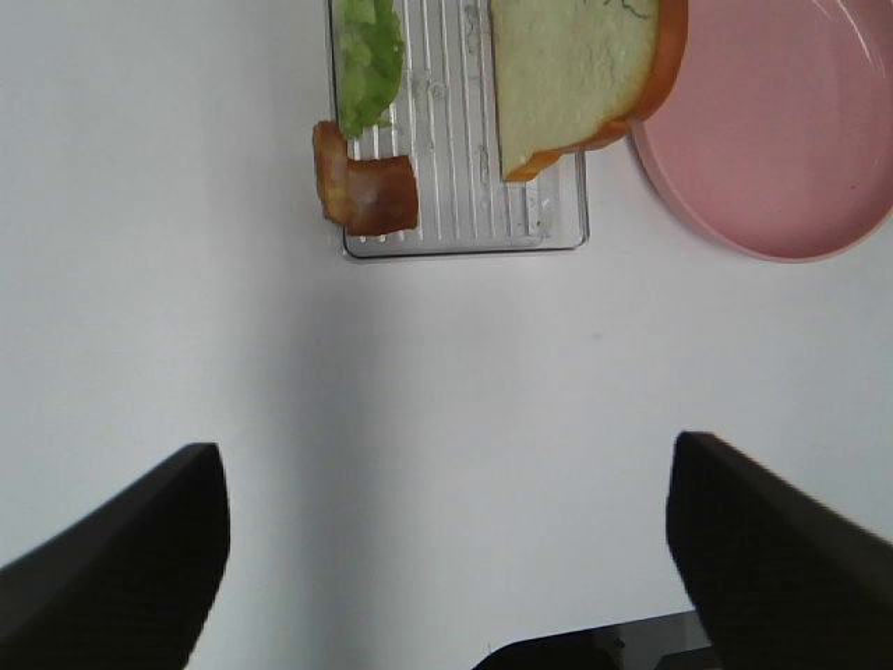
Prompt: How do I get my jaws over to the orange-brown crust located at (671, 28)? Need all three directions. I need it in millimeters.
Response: 97 mm right; 77 mm up; 204 mm forward.

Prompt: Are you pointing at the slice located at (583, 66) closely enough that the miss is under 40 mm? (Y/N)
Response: N.

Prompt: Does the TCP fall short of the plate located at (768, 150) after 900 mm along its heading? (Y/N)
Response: N.

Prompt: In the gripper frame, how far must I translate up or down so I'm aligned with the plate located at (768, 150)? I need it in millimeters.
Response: 6 mm up.

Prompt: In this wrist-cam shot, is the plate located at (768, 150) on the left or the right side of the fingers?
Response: Right.

